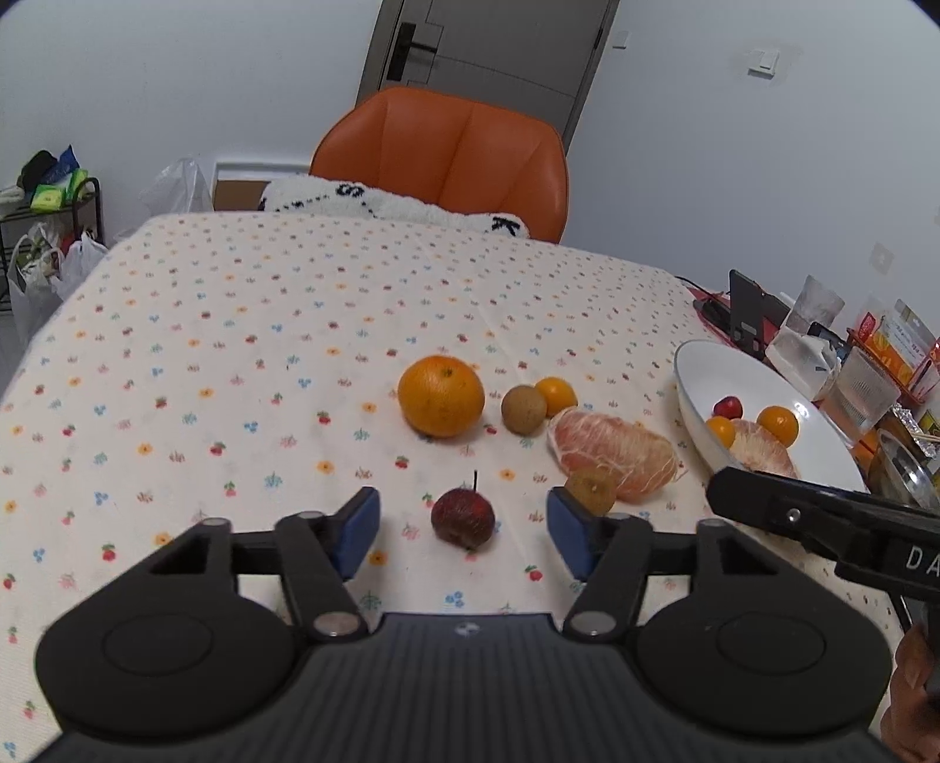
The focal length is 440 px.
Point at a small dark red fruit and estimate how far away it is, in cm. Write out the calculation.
Pixel: (463, 517)
Edges: (447, 491), (486, 543)
Span in pixels = sqrt((486 - 447)**2 + (543 - 491)**2) = 65 px
True span ~ 2.7 cm
Depth = focal length * true span / span in pixels = 440 * 2.7 / 65 = 18.3 cm
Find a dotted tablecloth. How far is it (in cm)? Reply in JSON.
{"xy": [235, 328], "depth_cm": 24.8}
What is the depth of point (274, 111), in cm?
121.9
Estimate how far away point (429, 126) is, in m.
0.719
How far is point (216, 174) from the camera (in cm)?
127.1
